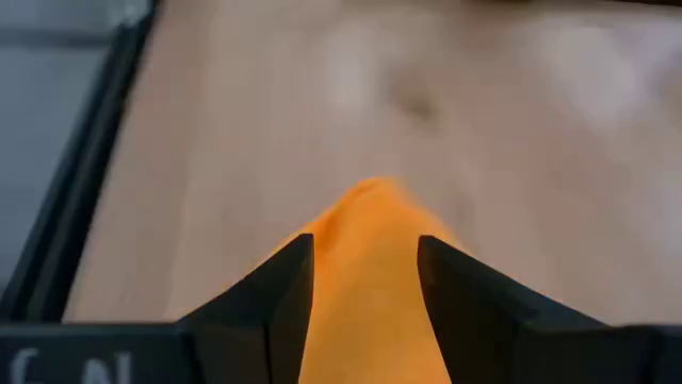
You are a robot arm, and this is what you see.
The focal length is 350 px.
**Estimate the true distance between the spot at (36, 253) and the spot at (614, 112). Report lengths in inches. No need to be exact.**
Roughly 17 inches in a straight line.

**Find the depth of the spot at (62, 122). Report lengths in inches. No need to be exact.**
Roughly 9 inches from the viewpoint.

**Is the camera closer to the spot at (569, 78) than to the spot at (36, 253)? Return a boolean.**
False

